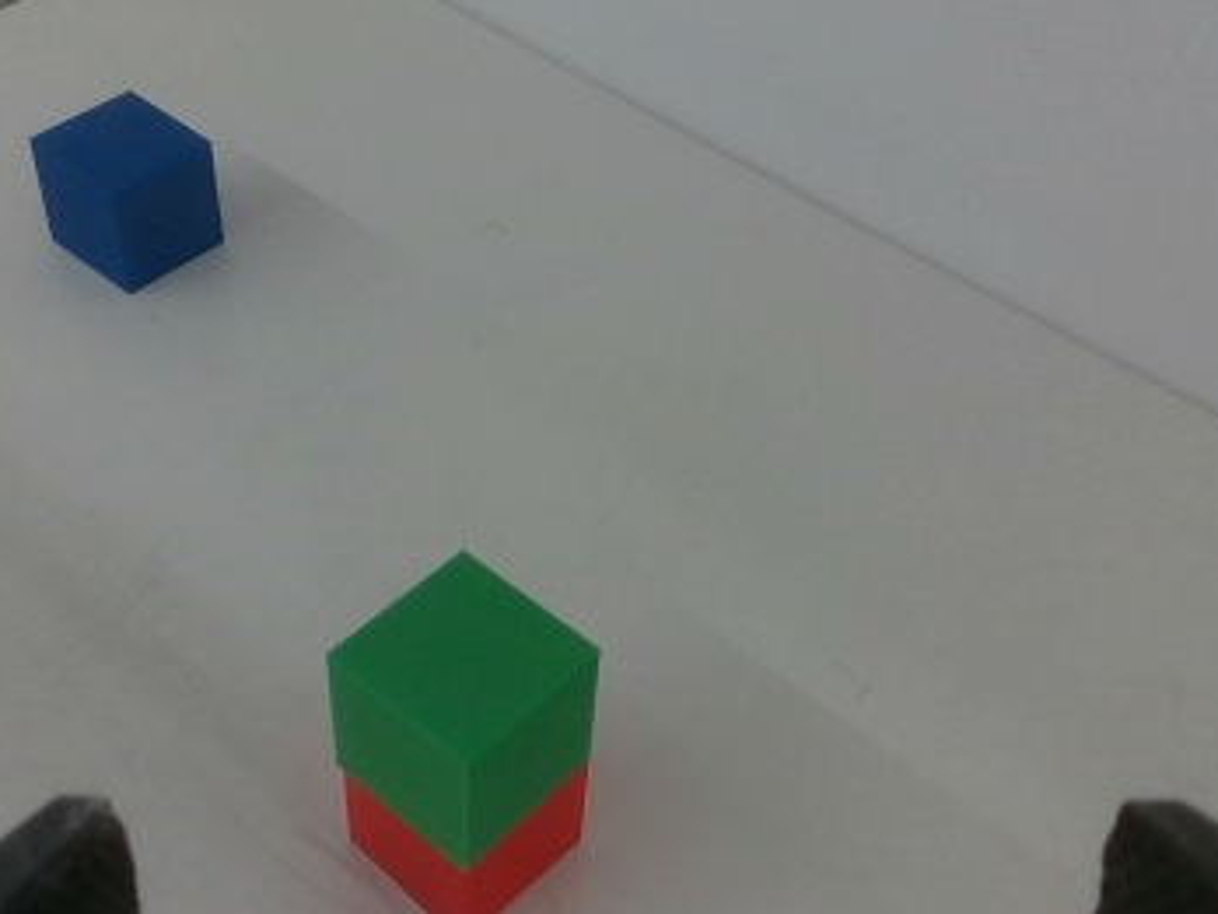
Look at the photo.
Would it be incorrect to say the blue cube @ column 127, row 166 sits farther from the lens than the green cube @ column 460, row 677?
no

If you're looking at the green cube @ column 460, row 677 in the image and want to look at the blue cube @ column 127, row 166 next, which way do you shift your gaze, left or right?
left

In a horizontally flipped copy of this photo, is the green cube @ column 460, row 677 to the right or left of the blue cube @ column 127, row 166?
left

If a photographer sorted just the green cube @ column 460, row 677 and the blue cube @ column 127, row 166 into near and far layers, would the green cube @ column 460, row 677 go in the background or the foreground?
the foreground

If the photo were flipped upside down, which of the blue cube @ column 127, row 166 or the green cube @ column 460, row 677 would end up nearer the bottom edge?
the blue cube

